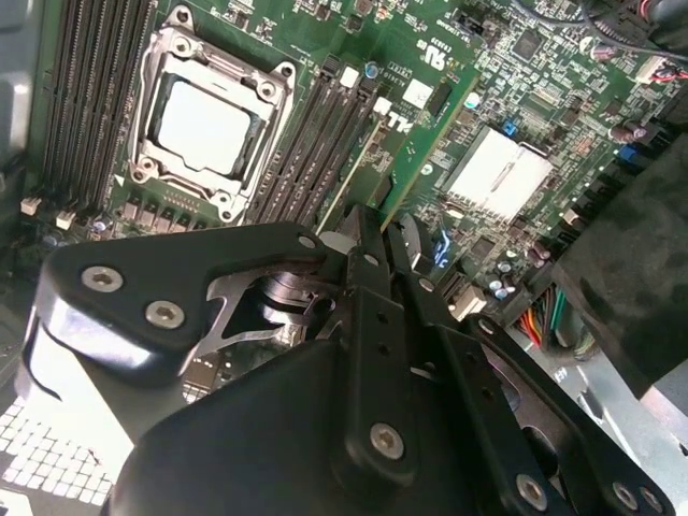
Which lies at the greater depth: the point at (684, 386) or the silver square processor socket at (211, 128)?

The silver square processor socket at (211, 128)

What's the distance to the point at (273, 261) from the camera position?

10.4 centimetres

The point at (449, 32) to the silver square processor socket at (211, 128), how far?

13.3 centimetres

